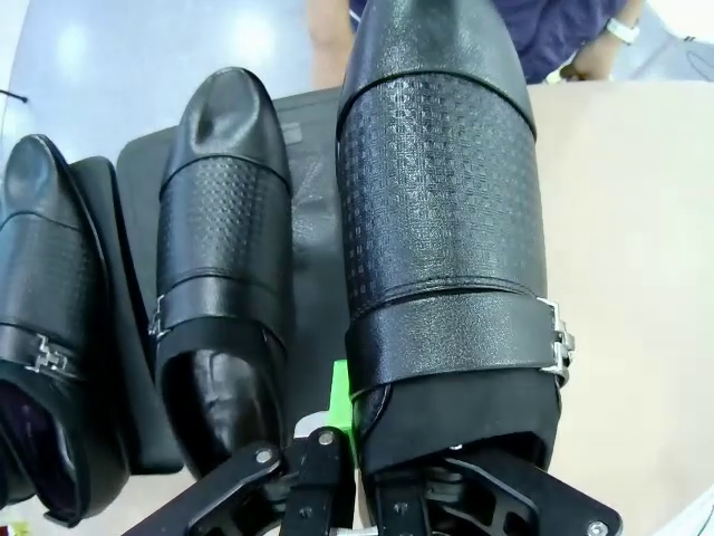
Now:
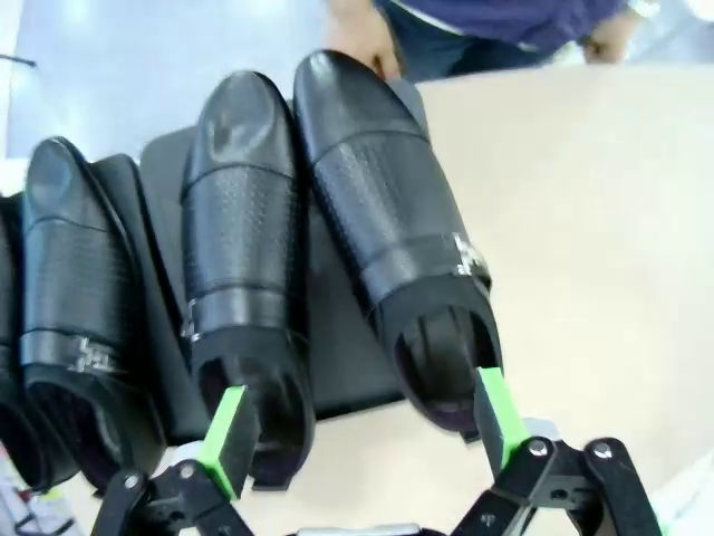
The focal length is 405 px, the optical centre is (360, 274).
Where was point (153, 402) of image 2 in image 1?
[119, 423]
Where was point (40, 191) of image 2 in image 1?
[16, 186]
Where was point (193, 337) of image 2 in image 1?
[159, 335]
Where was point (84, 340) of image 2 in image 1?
[44, 338]
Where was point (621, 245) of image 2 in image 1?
[615, 263]
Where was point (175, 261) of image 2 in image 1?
[147, 266]
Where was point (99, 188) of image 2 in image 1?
[75, 187]
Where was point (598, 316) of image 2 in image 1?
[596, 337]
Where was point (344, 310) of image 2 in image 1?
[328, 325]
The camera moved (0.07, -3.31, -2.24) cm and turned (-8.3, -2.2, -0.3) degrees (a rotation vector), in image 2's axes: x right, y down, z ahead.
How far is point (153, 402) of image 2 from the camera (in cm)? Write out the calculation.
In image 1: (119, 423)
Lens distortion: too large to triangulate
Depth ≈ 28.9 cm
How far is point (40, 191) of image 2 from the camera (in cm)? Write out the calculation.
In image 1: (16, 186)
Lens distortion: too large to triangulate
Depth ≈ 22.2 cm
